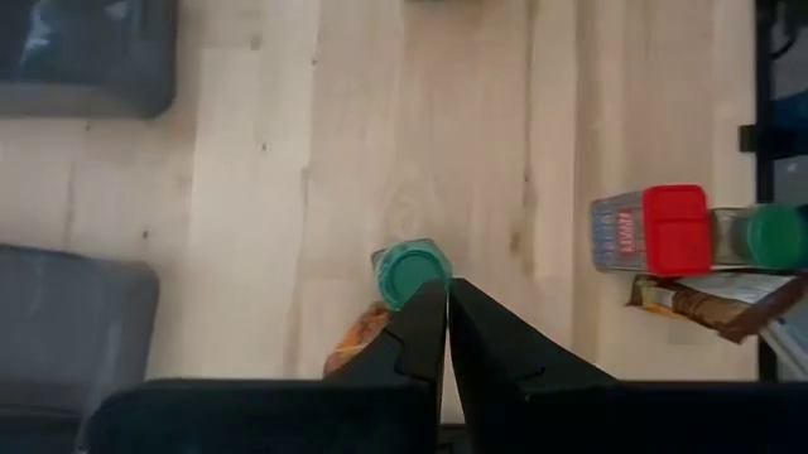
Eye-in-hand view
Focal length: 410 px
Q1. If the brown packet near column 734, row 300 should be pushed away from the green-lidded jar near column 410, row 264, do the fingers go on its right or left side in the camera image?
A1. left

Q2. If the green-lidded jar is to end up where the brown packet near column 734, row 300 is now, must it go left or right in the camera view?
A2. right

